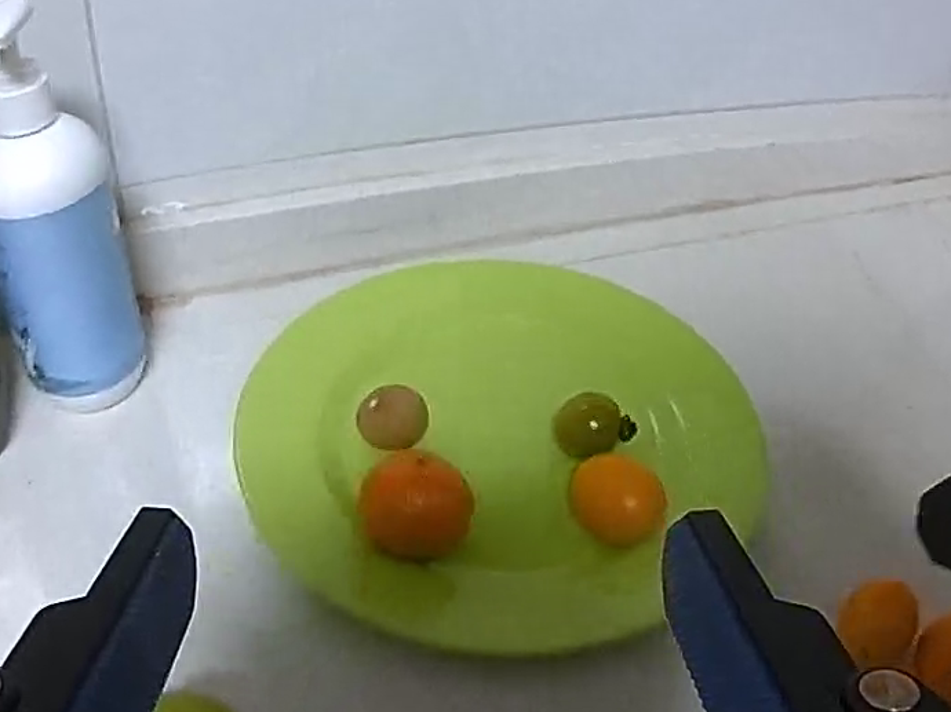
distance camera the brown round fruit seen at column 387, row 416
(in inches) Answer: That's 13.3 inches.
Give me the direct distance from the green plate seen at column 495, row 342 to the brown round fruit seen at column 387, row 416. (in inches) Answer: Roughly 3.5 inches in a straight line.
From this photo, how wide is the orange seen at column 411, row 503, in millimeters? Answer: I'd put it at 41 millimeters.
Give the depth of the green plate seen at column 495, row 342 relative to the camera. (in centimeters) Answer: I'd say 40.6 centimeters.
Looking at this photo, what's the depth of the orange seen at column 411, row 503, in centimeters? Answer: Close to 29.2 centimeters.
